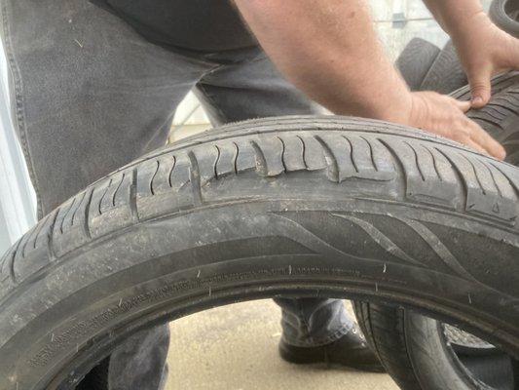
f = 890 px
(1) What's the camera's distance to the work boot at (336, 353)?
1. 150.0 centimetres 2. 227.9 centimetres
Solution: 2
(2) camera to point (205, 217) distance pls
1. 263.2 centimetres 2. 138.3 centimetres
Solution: 2
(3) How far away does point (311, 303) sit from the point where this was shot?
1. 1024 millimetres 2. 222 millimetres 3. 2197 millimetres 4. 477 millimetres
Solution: 3
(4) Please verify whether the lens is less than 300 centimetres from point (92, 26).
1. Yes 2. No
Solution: 1
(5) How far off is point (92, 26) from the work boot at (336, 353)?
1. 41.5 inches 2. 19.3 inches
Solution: 1
